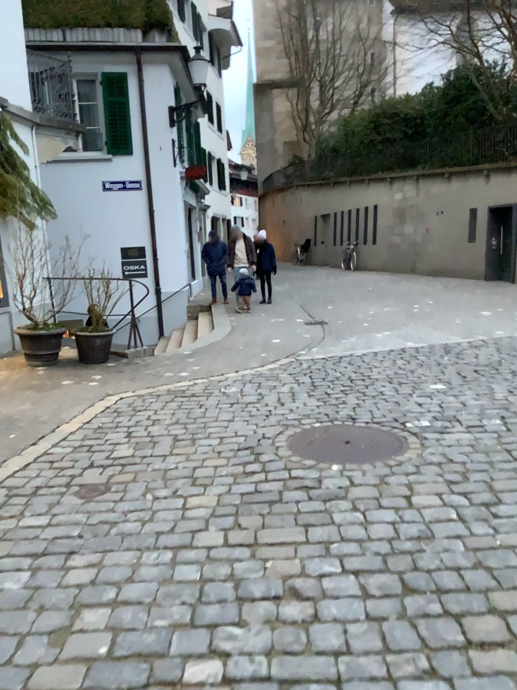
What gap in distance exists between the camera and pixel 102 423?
14.2 ft

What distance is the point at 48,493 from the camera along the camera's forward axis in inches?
121

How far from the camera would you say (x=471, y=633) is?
1836 mm

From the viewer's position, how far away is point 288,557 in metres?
2.32

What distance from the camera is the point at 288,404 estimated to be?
460cm

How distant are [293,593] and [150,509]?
3.25ft

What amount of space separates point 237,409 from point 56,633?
2689 mm

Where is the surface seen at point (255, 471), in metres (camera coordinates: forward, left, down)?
(3.24, 0.01, 0.76)

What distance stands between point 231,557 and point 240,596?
26 cm

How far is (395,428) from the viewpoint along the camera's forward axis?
3854 millimetres

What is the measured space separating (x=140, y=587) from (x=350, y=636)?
2.67ft

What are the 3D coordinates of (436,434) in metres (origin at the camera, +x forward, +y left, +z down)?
(3.69, -1.16, 0.63)

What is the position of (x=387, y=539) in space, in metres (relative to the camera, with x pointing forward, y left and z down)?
(2.42, -0.56, 0.86)

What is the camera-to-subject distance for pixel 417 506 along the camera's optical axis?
269 centimetres

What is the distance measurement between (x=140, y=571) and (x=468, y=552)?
1.32 meters

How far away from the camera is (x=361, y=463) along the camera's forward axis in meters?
3.26

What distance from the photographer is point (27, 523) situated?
2.74 m
